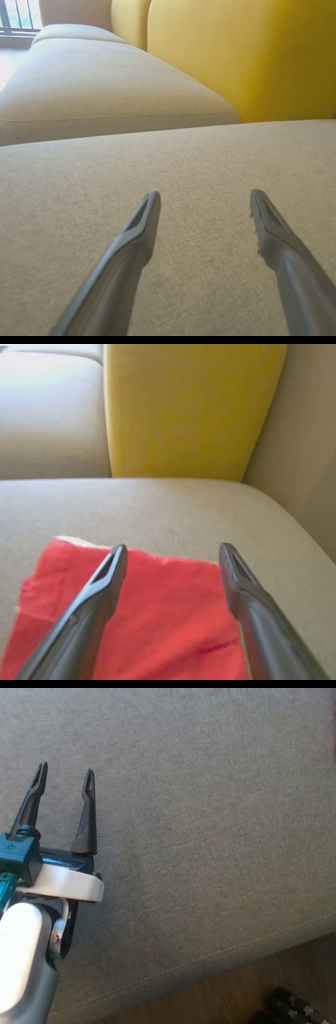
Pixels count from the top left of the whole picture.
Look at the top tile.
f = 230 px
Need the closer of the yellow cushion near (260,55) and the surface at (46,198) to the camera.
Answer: the surface at (46,198)
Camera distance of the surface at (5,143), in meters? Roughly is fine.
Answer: approximately 0.44 meters
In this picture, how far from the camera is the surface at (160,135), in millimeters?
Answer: approximately 323 millimeters
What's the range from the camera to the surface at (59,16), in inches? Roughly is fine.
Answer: approximately 91 inches
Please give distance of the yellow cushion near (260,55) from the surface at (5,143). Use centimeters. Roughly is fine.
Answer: approximately 58 centimeters
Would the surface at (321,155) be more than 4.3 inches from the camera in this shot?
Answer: yes
